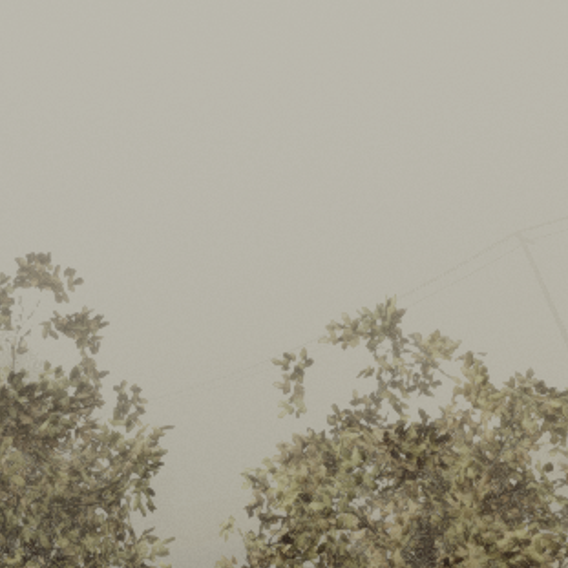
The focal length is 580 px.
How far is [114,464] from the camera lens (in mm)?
6551

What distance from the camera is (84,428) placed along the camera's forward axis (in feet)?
19.0

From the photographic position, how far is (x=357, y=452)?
436 centimetres

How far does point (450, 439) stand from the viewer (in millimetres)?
4750

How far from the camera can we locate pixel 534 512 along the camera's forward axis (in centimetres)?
566

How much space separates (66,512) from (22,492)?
2.33 ft

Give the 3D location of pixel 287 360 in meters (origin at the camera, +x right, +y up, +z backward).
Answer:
(-0.03, -0.83, -6.28)

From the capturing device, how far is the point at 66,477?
5.82 m

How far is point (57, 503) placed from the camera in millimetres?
5726

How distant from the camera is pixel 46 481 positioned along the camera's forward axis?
19.0 feet

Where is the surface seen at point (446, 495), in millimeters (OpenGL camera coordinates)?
(1298, -1810, -5327)

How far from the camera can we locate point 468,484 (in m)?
4.89

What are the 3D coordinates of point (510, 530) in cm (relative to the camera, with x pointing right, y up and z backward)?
(165, -189, -489)
